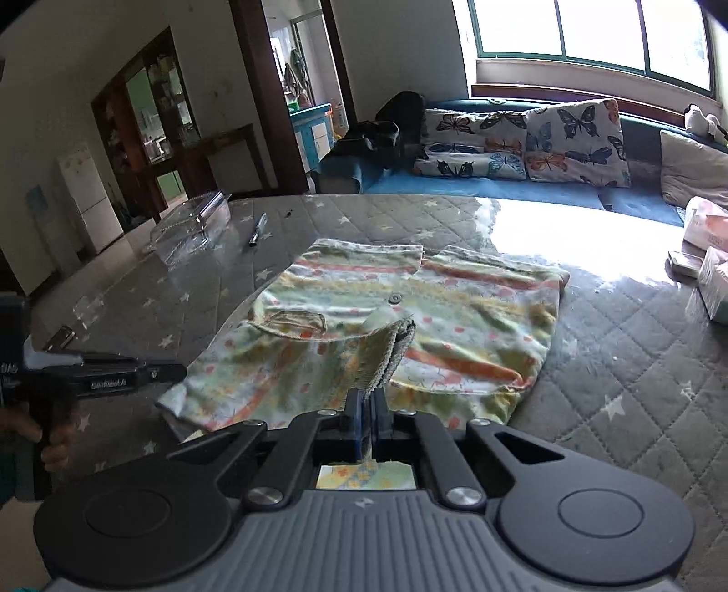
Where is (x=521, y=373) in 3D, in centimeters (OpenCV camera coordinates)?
(12.4, 4.6, 24.5)

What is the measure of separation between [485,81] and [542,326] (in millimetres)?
2507

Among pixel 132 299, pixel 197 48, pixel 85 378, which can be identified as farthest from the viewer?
pixel 197 48

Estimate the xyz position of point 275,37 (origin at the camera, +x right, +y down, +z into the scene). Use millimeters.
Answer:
(-1026, -3225, 2832)

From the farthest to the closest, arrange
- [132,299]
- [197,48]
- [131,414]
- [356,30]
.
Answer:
[197,48] > [356,30] > [132,299] > [131,414]

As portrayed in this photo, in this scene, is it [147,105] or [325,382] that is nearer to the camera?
[325,382]

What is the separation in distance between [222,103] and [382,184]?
1.923 m

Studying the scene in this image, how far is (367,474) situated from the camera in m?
0.211

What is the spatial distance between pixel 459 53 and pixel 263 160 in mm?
1809

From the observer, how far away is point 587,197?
1.220 m

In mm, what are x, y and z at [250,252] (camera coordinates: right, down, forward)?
(-187, -105, 535)

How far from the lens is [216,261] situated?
0.539 m

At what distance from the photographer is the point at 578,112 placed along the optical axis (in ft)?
4.108

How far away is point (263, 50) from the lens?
199.9 centimetres

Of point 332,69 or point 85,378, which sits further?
point 332,69

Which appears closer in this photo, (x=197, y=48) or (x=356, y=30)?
(x=356, y=30)

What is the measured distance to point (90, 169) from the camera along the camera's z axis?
2851mm

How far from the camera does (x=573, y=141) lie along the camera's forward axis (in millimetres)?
1330

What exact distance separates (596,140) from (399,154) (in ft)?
3.491

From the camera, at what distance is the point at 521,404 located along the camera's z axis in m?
0.233

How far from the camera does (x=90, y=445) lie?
0.267 meters

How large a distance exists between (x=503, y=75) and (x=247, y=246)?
2.410 metres

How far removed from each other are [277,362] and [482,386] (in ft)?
0.583
